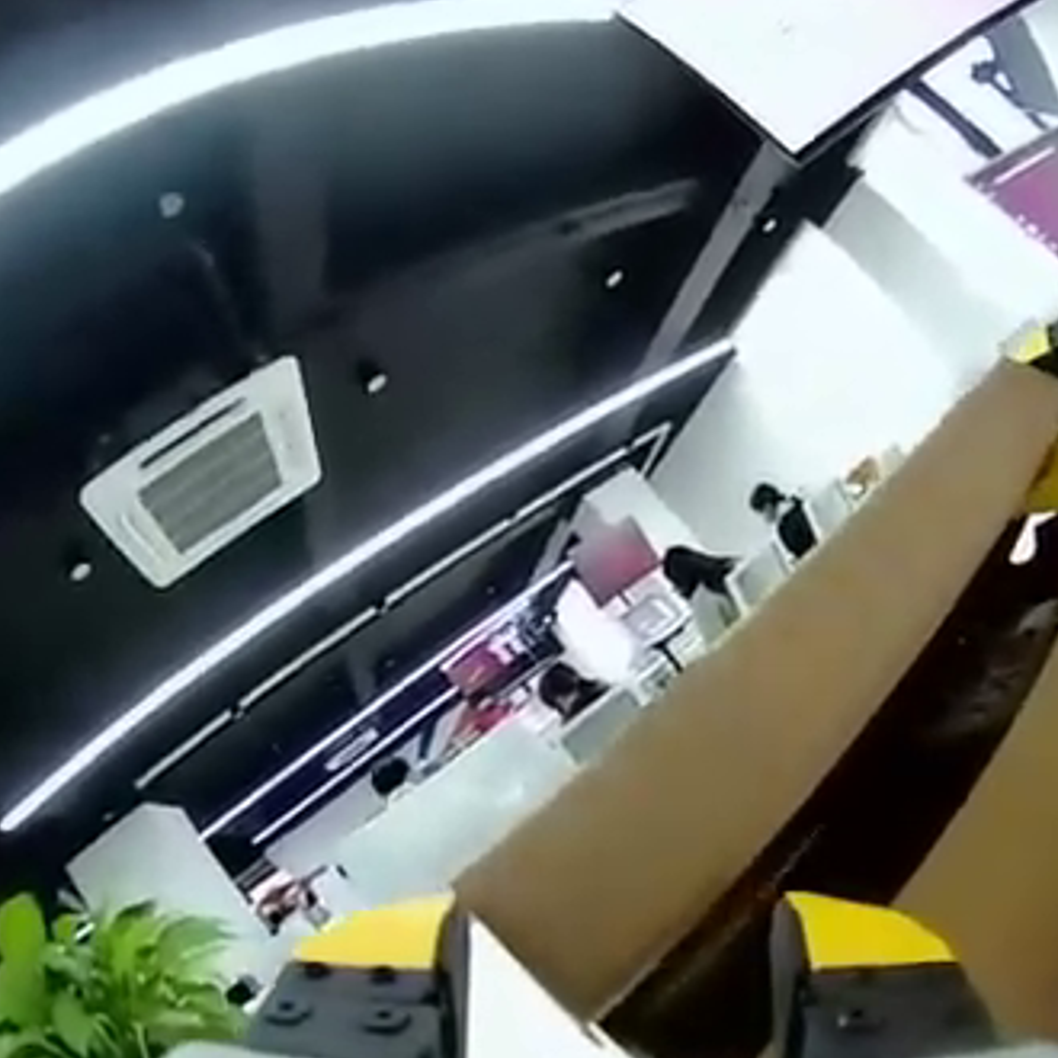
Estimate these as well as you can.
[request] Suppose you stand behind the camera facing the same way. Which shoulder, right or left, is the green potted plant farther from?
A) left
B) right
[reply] B
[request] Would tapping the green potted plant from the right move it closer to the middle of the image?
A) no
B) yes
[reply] A
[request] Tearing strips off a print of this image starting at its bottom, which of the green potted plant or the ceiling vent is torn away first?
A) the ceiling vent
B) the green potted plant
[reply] B
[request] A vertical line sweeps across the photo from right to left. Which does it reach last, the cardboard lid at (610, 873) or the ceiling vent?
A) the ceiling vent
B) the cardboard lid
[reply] A
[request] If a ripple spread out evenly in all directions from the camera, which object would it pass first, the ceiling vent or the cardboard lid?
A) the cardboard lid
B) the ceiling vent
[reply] A
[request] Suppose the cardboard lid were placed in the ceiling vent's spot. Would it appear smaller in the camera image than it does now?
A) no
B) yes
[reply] B
